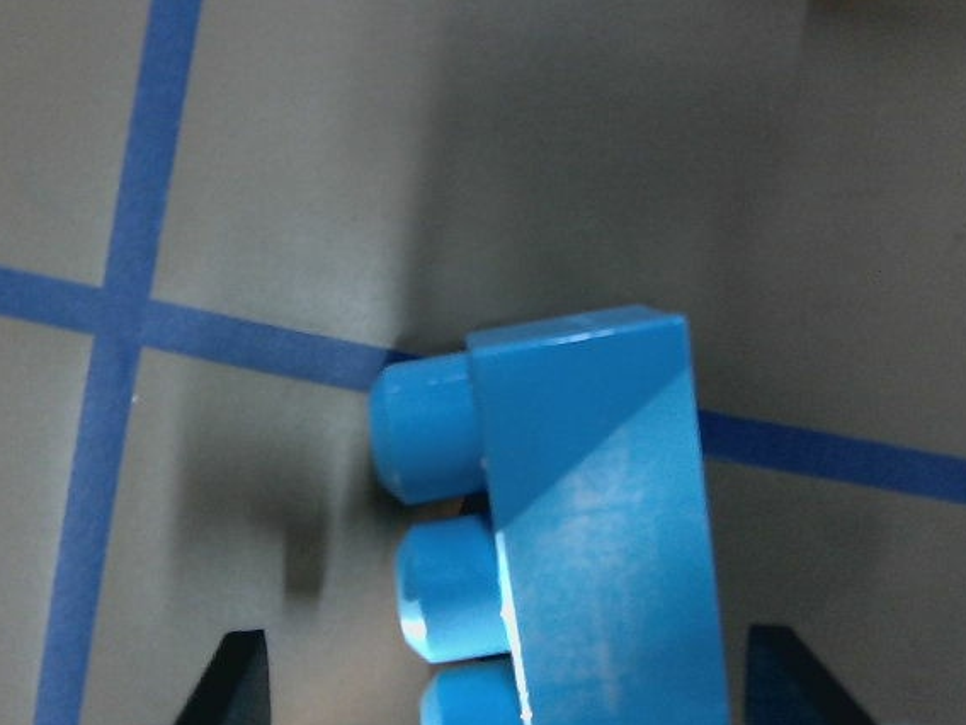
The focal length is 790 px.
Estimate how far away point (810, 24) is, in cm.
15.9
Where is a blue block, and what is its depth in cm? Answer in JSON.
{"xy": [568, 416], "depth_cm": 13.2}
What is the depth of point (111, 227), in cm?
16.0
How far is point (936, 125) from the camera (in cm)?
16.3
